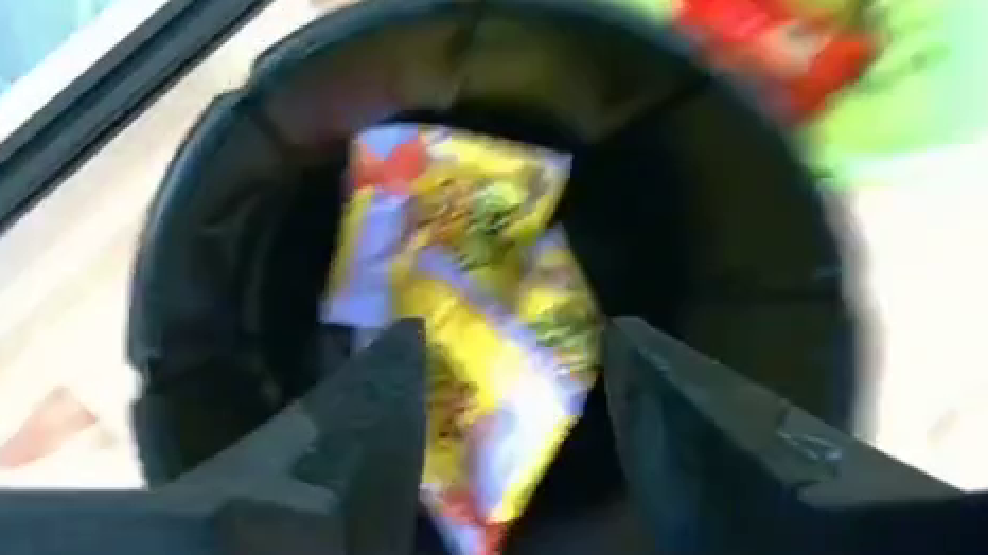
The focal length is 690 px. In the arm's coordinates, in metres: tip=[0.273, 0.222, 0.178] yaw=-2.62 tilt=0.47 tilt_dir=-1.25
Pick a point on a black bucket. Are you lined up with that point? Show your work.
Black bucket: at (732, 242)
Where the gripper would land: (451, 323)
Error right in the image ≈ 0.080 m
Error up in the image ≈ 0.024 m
Image right, in the arm's axes = (cos(yaw), sin(yaw)) = (cos(-2.62), sin(-2.62)) = (-0.867, -0.498)
Image up, in the arm's axes = (-sin(yaw), cos(yaw)) = (0.498, -0.867)
Move = error right × image right + error up × image up = 0.080 × (-0.867, -0.498) + 0.024 × (0.498, -0.867) = (-0.057, -0.061) m
Goal = tip + move = (0.273, 0.222) + (-0.057, -0.061) = (0.216, 0.161) m
Length of the move = √((-0.057)² + (-0.061)²) = 0.083 m
Lined up (within 0.02 m)? 0.083 ≥ 0.02, so no
